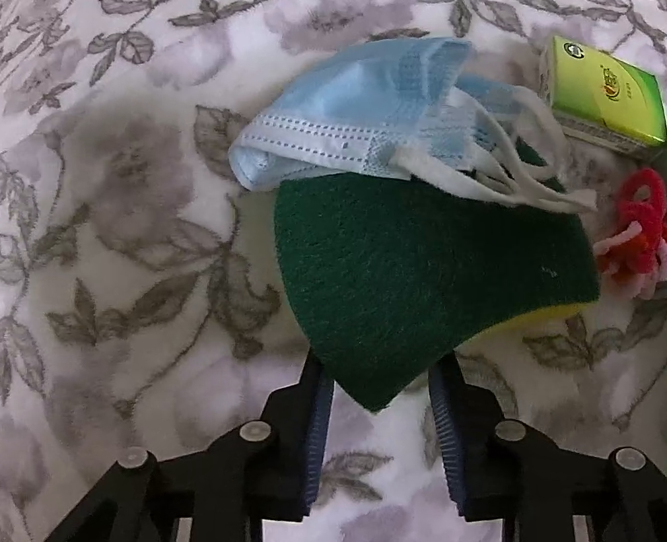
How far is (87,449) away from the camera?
0.144 m

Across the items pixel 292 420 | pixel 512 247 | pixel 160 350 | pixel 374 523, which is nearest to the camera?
pixel 292 420

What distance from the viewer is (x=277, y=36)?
7.17 inches

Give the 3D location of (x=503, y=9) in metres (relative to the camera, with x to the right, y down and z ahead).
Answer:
(0.093, -0.148, 0.180)

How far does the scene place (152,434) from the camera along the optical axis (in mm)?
145

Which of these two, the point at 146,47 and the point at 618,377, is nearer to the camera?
the point at 618,377

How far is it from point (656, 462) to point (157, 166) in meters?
0.266

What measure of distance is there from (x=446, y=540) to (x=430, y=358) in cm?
8.5

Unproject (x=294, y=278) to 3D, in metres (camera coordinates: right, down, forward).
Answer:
(-0.011, 0.002, 0.114)

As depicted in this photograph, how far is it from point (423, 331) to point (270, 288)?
7.0 cm

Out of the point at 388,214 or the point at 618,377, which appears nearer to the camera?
the point at 388,214

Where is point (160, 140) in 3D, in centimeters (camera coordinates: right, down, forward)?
(-8.4, -6.1, 17.5)

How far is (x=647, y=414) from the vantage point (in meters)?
0.129

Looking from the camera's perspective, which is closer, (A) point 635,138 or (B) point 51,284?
(A) point 635,138

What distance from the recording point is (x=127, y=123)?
0.586ft

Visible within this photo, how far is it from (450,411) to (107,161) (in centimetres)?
18.7

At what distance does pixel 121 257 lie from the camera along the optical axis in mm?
163

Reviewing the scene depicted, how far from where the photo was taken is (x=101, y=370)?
15.2 centimetres

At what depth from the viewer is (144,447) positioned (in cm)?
14.4

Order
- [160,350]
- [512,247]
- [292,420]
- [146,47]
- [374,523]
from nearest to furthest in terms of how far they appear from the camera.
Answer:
[292,420] < [512,247] < [374,523] < [160,350] < [146,47]

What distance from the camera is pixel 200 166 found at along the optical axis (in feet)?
0.557

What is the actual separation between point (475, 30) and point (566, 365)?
0.564ft

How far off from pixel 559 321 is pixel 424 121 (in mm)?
96
